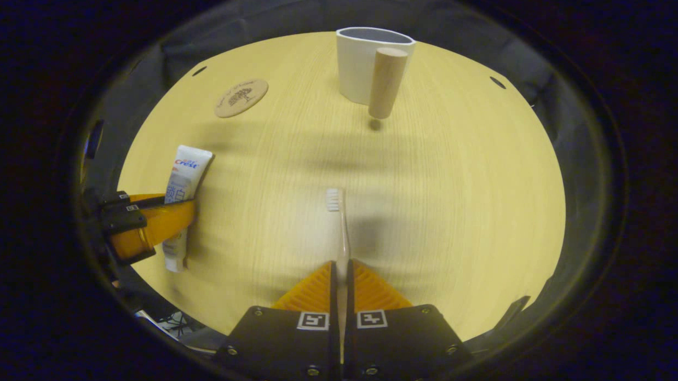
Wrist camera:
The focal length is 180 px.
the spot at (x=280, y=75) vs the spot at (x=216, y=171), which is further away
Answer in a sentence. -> Comparing how far the spot at (x=280, y=75) and the spot at (x=216, y=171) are from the camera, the farther is the spot at (x=280, y=75).
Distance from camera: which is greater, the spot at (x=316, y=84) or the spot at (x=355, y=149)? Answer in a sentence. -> Of the spot at (x=316, y=84) and the spot at (x=355, y=149), the more distant from the viewpoint is the spot at (x=316, y=84).
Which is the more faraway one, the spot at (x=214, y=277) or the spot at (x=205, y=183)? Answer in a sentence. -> Of the spot at (x=214, y=277) and the spot at (x=205, y=183), the camera is farther from the spot at (x=205, y=183).
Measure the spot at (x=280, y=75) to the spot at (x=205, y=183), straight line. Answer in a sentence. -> The spot at (x=205, y=183) lies at a distance from the spot at (x=280, y=75) of about 20.1 cm.
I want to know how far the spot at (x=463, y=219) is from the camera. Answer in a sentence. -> From the lens, the spot at (x=463, y=219) is about 13.9 cm away.
